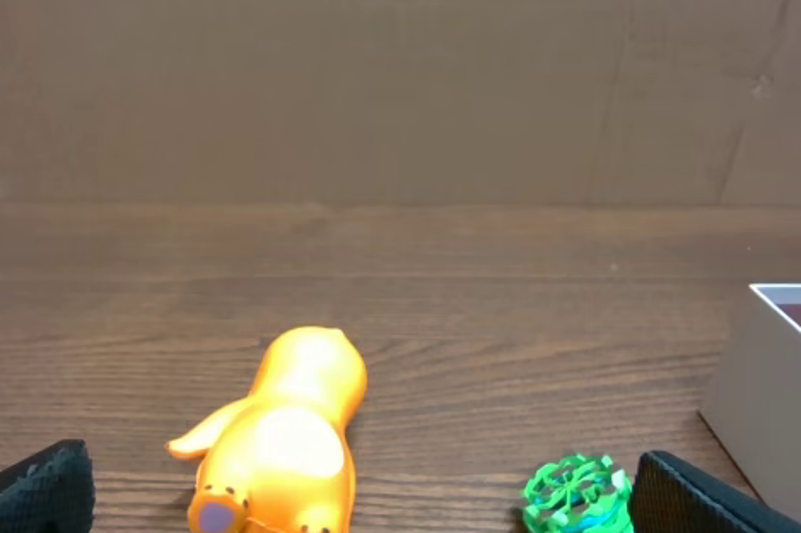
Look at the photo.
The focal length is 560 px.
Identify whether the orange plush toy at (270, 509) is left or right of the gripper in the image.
Left
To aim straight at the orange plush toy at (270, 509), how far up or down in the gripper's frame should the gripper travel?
10.0cm down
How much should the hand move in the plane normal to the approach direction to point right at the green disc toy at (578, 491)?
9.5cm to the right, then 12.4cm down
